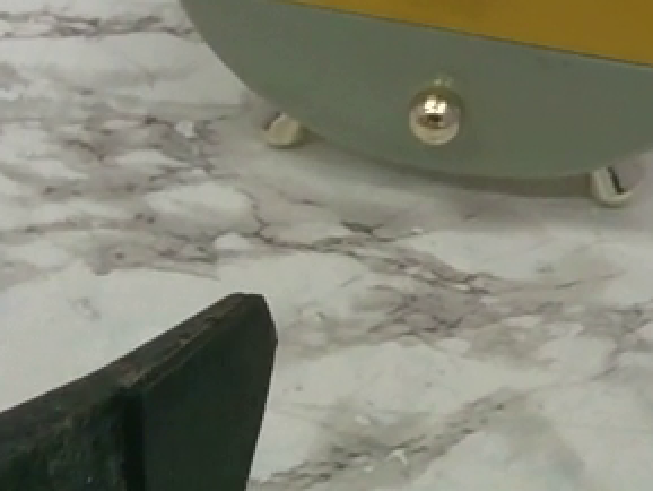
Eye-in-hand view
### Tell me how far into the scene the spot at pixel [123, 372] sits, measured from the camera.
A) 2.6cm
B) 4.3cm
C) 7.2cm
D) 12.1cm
D)

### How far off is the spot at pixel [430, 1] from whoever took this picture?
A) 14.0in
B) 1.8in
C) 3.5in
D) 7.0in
A)

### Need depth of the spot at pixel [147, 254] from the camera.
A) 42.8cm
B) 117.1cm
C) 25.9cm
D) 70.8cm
A)

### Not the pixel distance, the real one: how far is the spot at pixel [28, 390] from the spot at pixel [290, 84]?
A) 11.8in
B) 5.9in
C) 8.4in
B)

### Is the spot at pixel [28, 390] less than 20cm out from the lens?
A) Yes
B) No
B)

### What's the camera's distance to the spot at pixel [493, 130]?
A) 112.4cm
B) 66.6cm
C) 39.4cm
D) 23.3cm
C)

